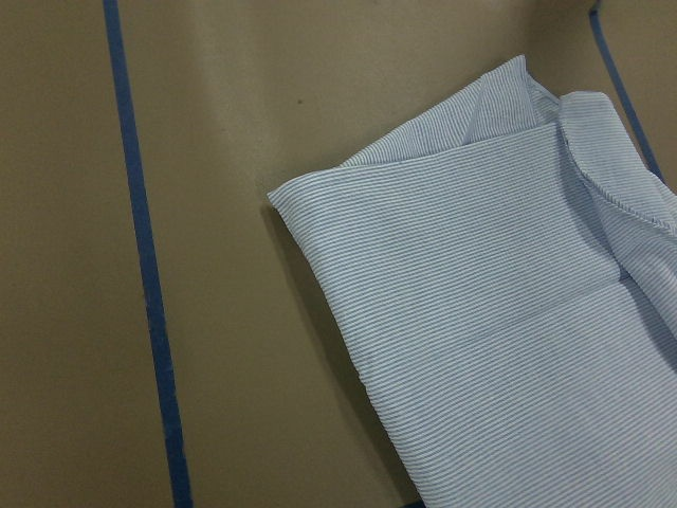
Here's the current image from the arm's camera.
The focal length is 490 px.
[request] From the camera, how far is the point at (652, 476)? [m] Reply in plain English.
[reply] Roughly 0.311 meters.
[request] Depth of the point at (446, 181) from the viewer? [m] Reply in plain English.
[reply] 0.353 meters or so.
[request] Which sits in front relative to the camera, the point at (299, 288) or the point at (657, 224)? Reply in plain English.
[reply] The point at (299, 288).
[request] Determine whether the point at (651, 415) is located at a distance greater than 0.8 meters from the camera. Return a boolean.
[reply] false
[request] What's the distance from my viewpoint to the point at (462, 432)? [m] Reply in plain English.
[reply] It's roughly 0.295 meters from the lens.
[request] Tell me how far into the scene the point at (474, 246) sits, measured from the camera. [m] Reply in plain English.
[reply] That's 0.342 meters.
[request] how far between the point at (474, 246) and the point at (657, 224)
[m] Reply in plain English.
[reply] About 0.157 meters.
